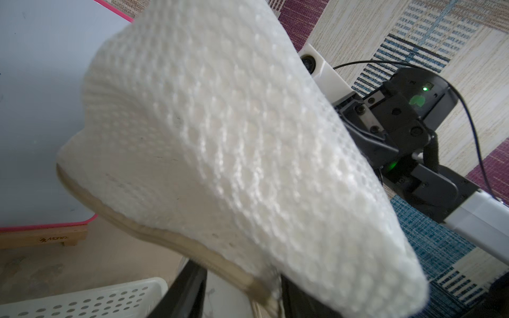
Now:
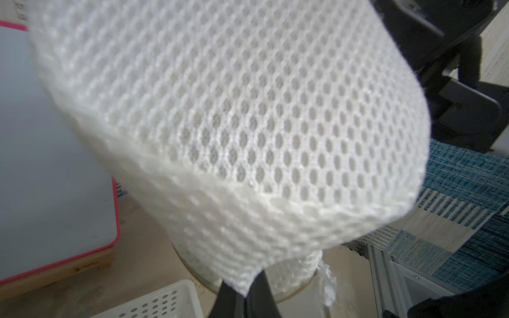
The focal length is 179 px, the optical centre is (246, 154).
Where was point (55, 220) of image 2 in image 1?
[40, 182]
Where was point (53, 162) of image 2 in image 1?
[62, 124]
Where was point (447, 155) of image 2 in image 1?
[407, 220]
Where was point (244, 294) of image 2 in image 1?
moved
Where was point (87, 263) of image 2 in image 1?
[56, 236]
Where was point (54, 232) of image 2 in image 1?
[34, 194]
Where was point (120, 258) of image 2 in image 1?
[88, 238]
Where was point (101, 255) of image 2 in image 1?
[74, 231]
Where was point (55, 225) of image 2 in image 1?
[39, 188]
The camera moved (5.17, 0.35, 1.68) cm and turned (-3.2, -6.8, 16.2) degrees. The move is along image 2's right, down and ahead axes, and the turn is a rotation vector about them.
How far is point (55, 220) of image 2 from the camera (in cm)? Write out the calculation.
Same point in image 1: (40, 182)
Lens distortion: small
Without the rotation = (40, 182) rotated by (3.2, 6.8, -16.2) degrees = (98, 216)
Disparity in x = 98 − 55 = 43 px
Pixels from centre = 98 − 246 = -148 px
Depth = (focal length × move right − pixels from centre × move ahead) / disparity = (179 × 5.17 − (-148) × 1.68) / 43 = (925.43 − (-248.64)) / 43 = 1174.07 / 43 = 27.3 cm
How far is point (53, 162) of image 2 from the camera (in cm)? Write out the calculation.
Same point in image 1: (62, 124)
Lens distortion: small
Without the rotation = (62, 124) rotated by (3.2, 6.8, -16.2) degrees = (98, 162)
Disparity in x = 98 − 53 = 45 px
Pixels from centre = 98 − 246 = -148 px
Depth = (focal length × move right − pixels from centre × move ahead) / disparity = (179 × 5.17 − (-148) × 1.68) / 45 = (925.43 − (-248.64)) / 45 = 1174.07 / 45 = 26.1 cm
